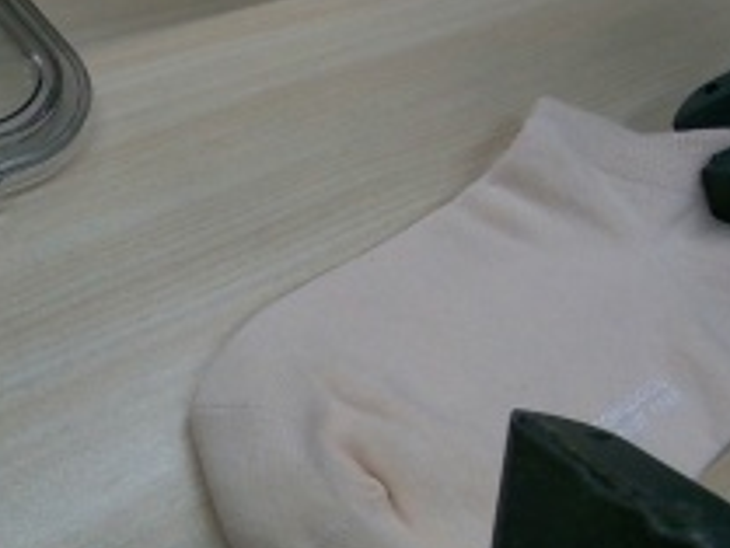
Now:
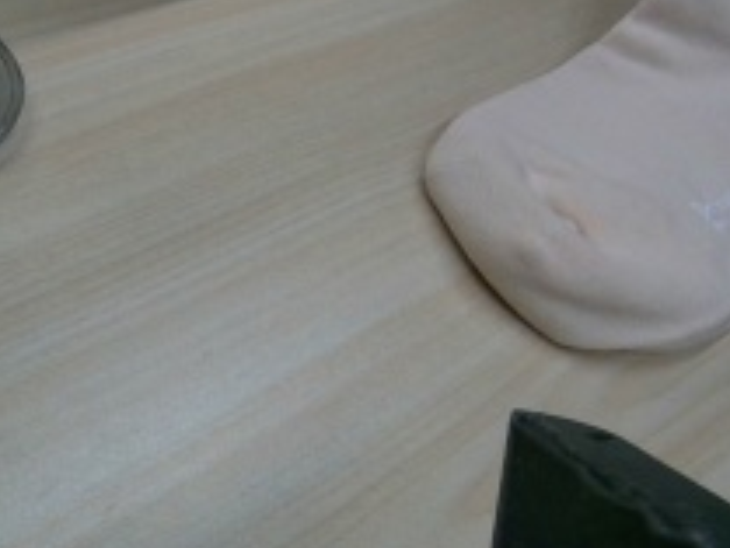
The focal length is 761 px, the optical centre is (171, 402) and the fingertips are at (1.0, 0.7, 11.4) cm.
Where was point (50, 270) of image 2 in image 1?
[116, 268]
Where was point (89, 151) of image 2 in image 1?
[155, 153]
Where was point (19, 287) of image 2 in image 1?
[86, 284]
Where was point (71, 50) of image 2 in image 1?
[137, 55]
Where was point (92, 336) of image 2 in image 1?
[157, 333]
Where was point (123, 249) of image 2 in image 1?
[188, 249]
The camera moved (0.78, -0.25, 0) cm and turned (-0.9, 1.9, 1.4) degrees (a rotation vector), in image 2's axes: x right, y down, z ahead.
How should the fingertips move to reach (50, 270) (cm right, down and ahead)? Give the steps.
In image 1: (116, 268)
Lens distortion: small
Corrected for the turn = (116, 268) rotated by (0.9, -1.9, -1.4) degrees = (87, 257)
Disparity in x = 87 − 50 = 37 px
Pixels from centre = 87 − 171 = -84 px
Depth = (focal length × move right − pixels from centre × move ahead) / disparity = (761 × 0.78 − (-84) × 0) / 37 = (593.58 − 0) / 37 = 593.58 / 37 = 16.0 cm
Right of the camera = (x − centre x) × depth / focal length = (50 − 171) × 16.0 / 761 = -2.5 cm
Down from the camera = (y − centre y) × depth / focal length = (270 − 402) × 16.0 / 761 = -2.8 cm
Offset = (right, down, depth) − fingertips = (-2.5, -2.8, 16.0) − (1.0, 0.7, 11.4) = (-3.5, -3.5, 4.6) cm
Between the fingers? no
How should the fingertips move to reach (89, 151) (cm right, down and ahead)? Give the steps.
In image 1: (155, 153)
Lens distortion: small
Corrected for the turn = (155, 153) rotated by (0.9, -1.9, -1.4) degrees = (123, 140)
Disparity in x = 123 − 89 = 34 px
Pixels from centre = 123 − 171 = -48 px
Depth = (focal length × move right − pixels from centre × move ahead) / disparity = (761 × 0.78 − (-48) × 0) / 34 = (593.58 − 0) / 34 = 593.58 / 34 = 17.5 cm
Right of the camera = (x − centre x) × depth / focal length = (89 − 171) × 17.5 / 761 = -1.9 cm
Down from the camera = (y − centre y) × depth / focal length = (151 − 402) × 17.5 / 761 = -5.8 cm
Offset = (right, down, depth) − fingertips = (-1.9, -5.8, 17.5) − (1.0, 0.7, 11.4) = (-2.9, -6.5, 6.1) cm
Between the fingers? no
